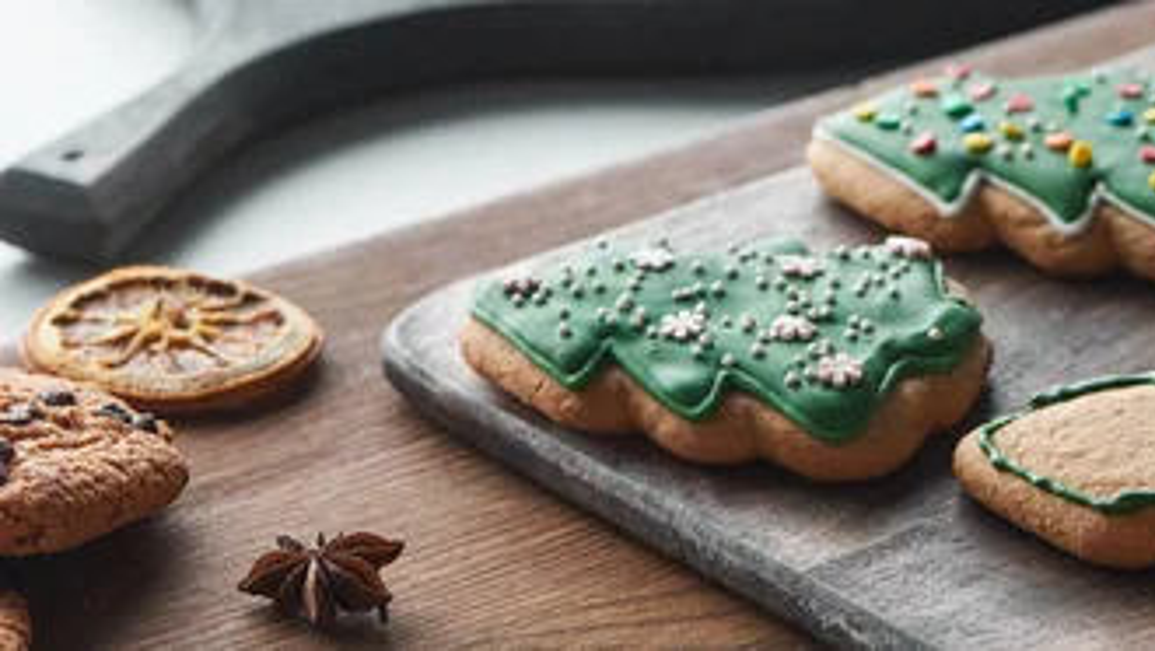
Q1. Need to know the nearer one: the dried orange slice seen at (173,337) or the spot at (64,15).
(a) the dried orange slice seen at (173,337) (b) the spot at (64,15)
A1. a

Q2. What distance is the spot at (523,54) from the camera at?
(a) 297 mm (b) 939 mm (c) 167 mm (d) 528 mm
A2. b

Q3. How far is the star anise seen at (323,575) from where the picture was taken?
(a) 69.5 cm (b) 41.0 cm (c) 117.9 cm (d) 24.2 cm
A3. a

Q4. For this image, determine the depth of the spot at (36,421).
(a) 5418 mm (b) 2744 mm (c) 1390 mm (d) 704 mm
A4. d

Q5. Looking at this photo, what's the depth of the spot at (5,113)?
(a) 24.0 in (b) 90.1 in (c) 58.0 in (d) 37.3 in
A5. d

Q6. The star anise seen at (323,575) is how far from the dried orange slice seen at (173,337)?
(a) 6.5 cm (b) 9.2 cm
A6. b

